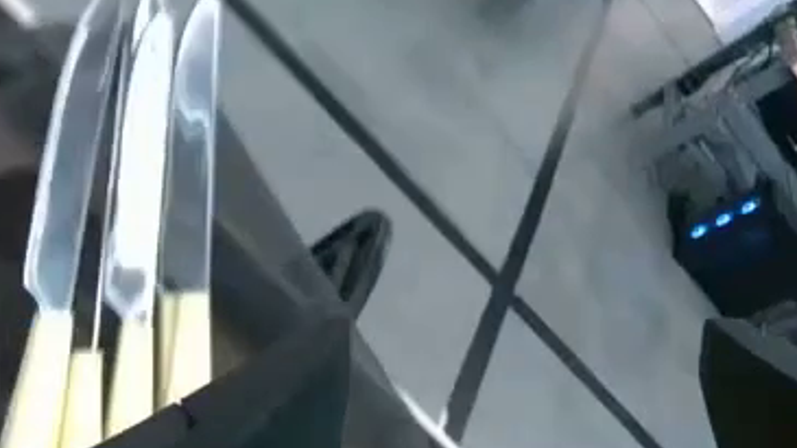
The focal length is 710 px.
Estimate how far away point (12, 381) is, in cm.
24.0
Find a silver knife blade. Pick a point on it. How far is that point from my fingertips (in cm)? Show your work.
Where the fingertips would meet: at (537, 345), depth ≈ 10.9 cm
Silver knife blade: at (132, 256), depth ≈ 22.7 cm
Ahead = object depth - fingertip depth = 22.7 - 10.9 = 11.8 cm
Right of the fingertips ≈ -11.9 cm
Down from the fingertips ≈ -0.8 cm
Straight-line distance = √(ahead² + right² + down²) = √(11.8² + (-11.9)² + (-0.8)²) = 16.8 cm
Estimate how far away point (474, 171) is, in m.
2.250
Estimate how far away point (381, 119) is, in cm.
201.8
